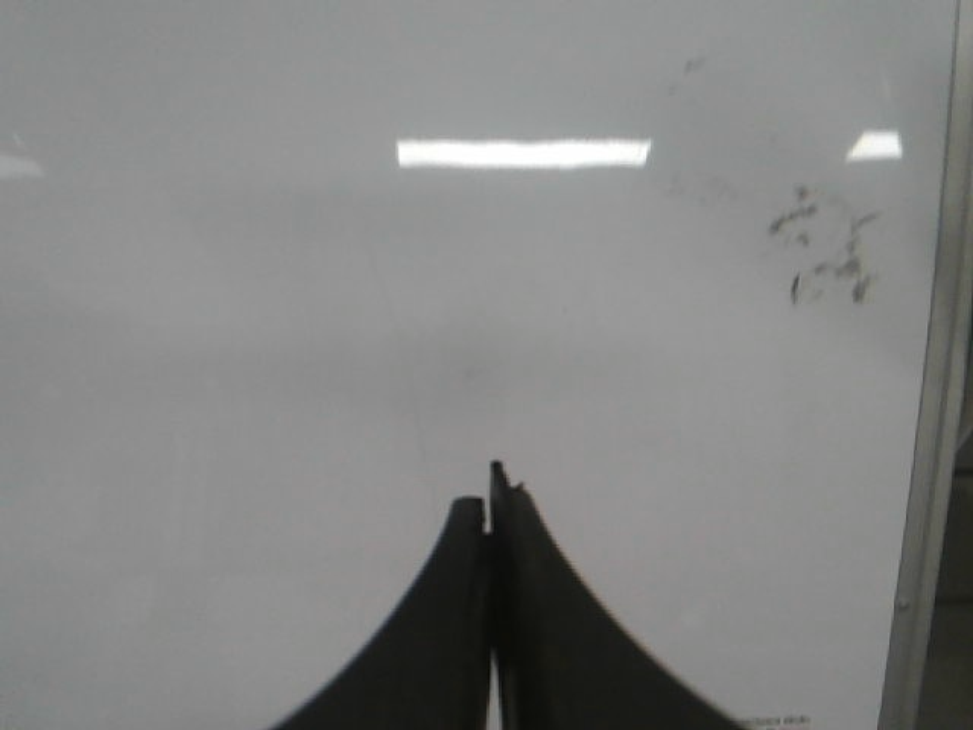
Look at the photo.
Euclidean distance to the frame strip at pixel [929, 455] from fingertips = 13 inches
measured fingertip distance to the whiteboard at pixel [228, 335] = 10 inches
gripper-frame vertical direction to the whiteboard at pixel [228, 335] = down
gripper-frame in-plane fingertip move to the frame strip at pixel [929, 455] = 8 inches right, 4 inches down
